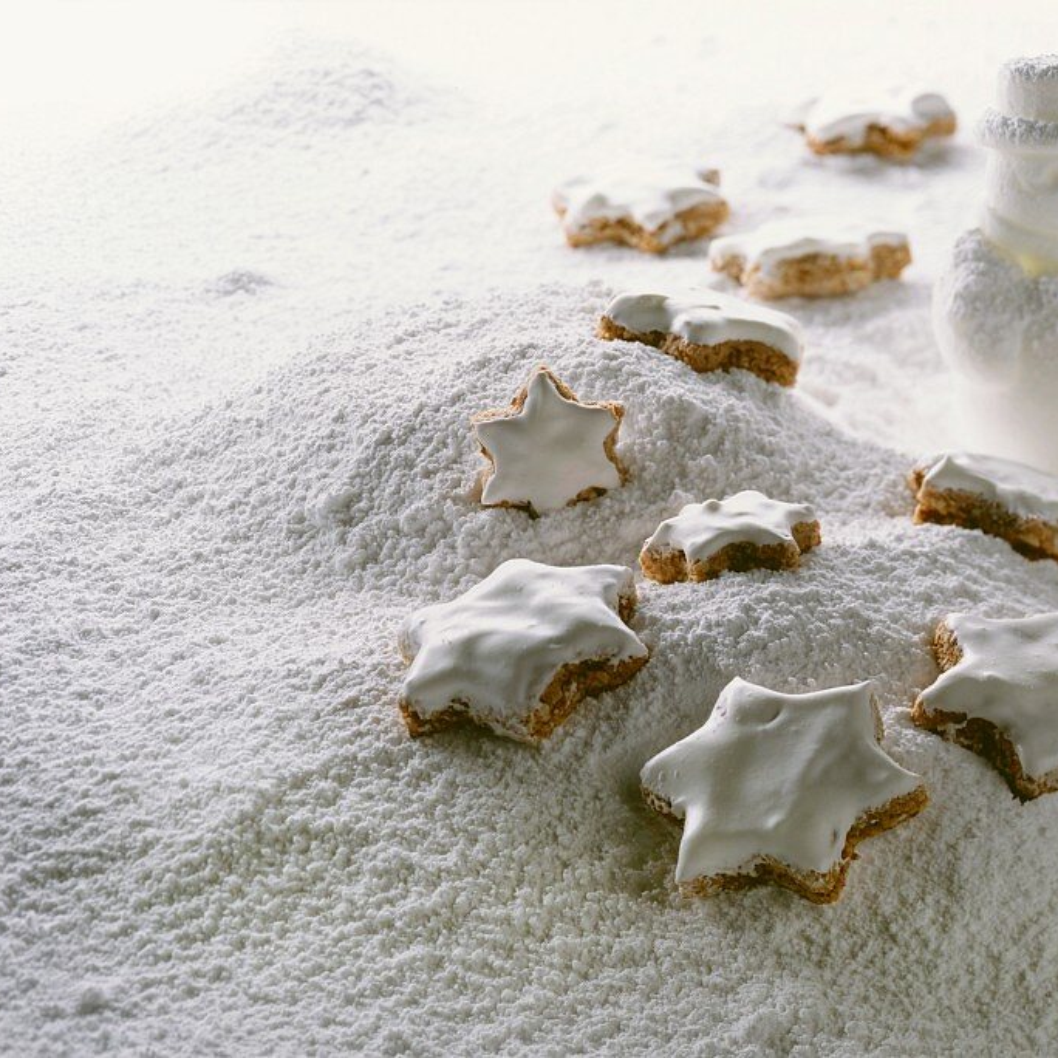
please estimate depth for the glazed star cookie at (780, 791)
Approx. 16.2 in.

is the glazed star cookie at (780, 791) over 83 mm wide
No.

